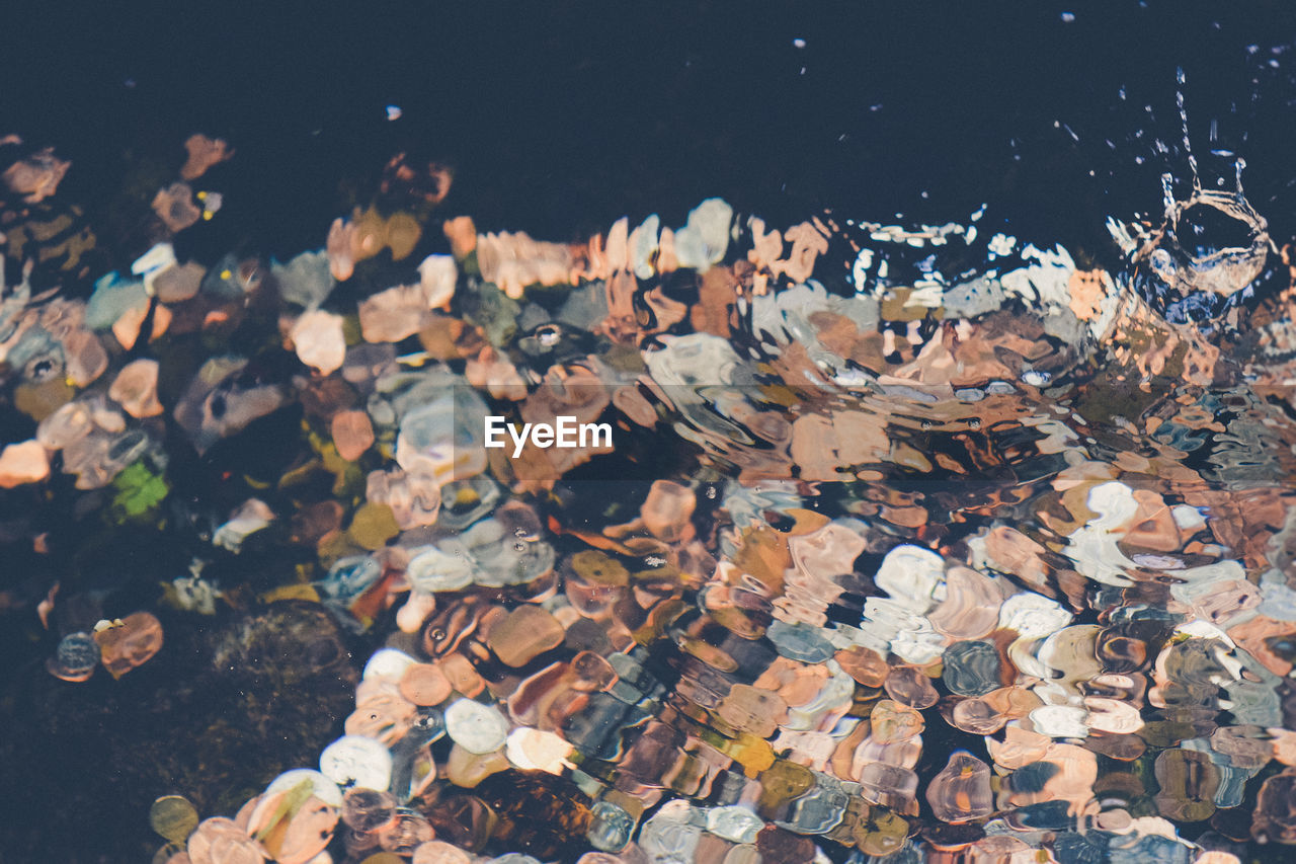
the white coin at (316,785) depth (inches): 13.6
